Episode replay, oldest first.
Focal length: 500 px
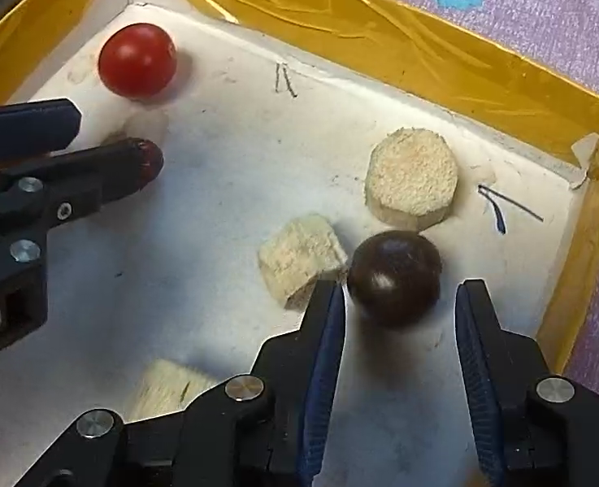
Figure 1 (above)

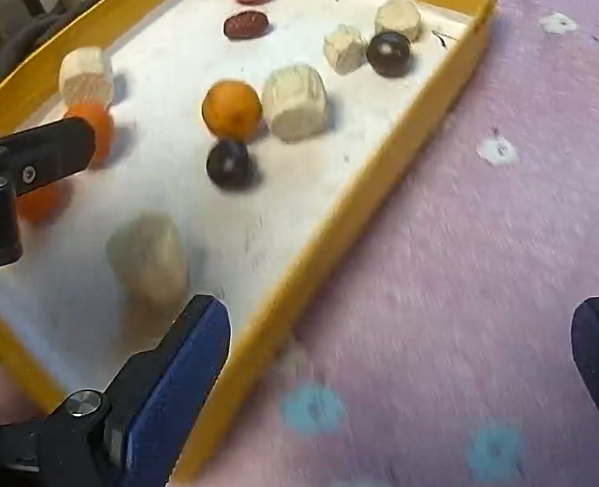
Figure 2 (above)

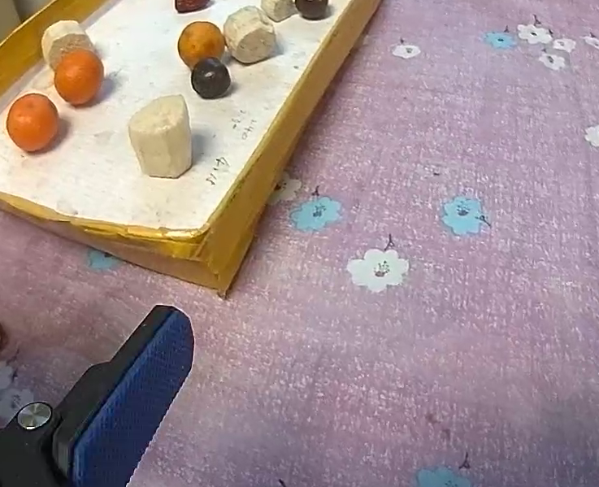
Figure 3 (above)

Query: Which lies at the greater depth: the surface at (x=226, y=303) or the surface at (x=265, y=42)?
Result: the surface at (x=265, y=42)
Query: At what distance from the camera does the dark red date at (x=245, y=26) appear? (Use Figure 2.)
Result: ~29.8 cm
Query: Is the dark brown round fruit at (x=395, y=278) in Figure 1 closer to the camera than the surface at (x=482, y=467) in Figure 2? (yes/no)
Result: yes
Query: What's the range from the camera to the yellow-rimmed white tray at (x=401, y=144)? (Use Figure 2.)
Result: ~20.9 cm
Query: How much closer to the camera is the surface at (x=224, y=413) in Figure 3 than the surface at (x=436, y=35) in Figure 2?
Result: 10.4 cm
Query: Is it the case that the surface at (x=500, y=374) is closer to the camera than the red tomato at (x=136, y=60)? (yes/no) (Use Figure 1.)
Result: yes
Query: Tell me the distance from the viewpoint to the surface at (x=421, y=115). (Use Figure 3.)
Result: ~27.1 cm
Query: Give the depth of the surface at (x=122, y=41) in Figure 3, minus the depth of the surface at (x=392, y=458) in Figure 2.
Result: 17.6 cm
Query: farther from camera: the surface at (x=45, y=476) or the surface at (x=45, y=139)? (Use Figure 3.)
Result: the surface at (x=45, y=139)
